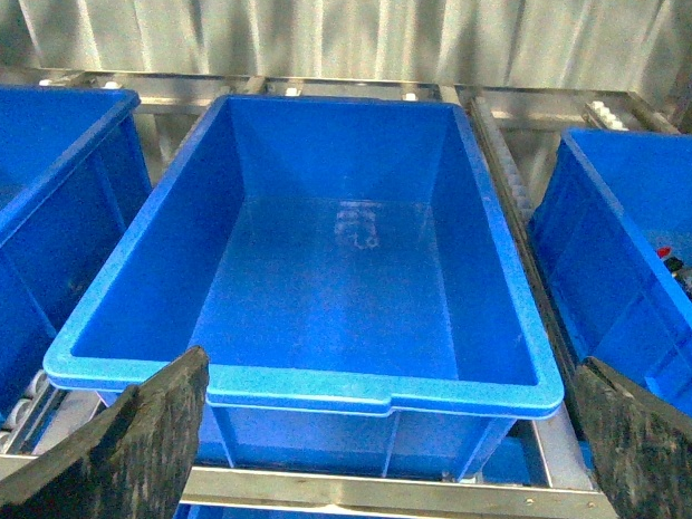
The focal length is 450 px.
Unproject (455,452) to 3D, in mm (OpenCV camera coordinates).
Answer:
(92, 162, 369)

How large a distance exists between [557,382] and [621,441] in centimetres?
23.3

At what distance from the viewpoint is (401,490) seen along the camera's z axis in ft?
1.228

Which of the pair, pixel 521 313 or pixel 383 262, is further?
pixel 383 262

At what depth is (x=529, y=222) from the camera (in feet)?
2.204

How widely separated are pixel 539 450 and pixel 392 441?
14.7cm

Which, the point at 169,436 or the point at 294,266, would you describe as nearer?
the point at 169,436

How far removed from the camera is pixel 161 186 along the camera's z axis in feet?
1.518

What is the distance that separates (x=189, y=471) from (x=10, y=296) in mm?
435

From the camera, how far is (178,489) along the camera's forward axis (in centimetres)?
8.7

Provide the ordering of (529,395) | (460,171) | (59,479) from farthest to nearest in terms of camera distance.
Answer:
1. (460,171)
2. (529,395)
3. (59,479)

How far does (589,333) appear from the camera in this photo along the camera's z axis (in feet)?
1.624

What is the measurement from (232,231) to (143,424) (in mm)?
633

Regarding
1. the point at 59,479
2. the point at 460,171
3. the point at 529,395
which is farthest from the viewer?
the point at 460,171

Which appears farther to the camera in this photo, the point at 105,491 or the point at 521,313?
the point at 521,313

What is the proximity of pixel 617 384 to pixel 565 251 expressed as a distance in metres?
0.532

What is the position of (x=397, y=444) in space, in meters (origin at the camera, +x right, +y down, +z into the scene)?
(0.042, 0.151, 0.361)

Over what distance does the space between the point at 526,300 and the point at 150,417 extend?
33.1cm

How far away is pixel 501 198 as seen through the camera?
0.728m

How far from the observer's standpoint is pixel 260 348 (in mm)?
515

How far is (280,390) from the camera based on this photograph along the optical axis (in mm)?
279

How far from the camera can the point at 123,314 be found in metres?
0.367

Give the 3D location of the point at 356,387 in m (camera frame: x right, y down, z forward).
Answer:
(0.007, 0.081, 0.280)
